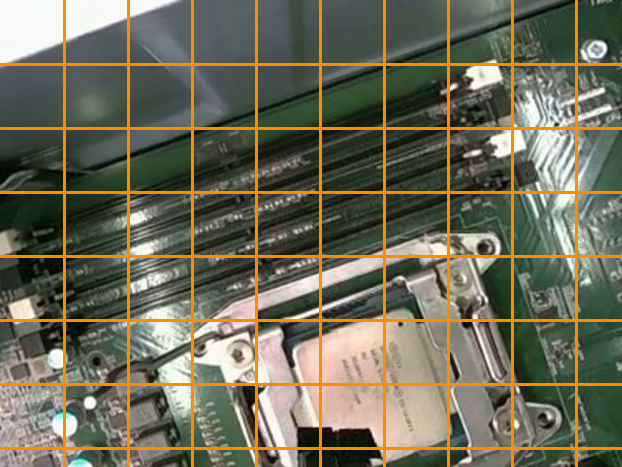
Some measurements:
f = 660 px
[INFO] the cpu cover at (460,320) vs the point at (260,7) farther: the cpu cover at (460,320)
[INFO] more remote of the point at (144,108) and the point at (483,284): the point at (483,284)
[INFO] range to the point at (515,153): 20.1 centimetres
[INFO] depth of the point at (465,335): 20.0 centimetres
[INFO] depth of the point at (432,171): 20.1 centimetres
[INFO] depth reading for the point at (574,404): 21.0 centimetres
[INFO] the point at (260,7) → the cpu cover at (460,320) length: 12.9 centimetres
